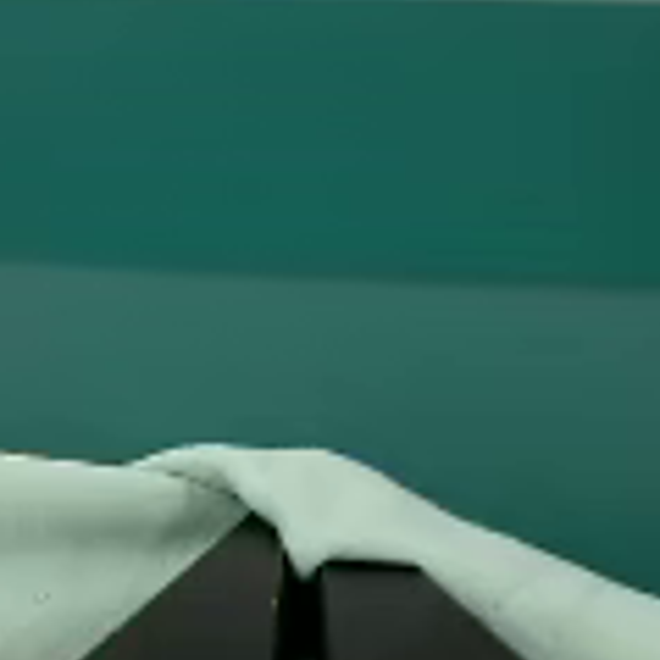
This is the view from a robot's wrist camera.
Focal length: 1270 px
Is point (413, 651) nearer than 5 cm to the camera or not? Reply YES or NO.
NO
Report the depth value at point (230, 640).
12.1 cm
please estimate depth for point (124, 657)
11.6 cm
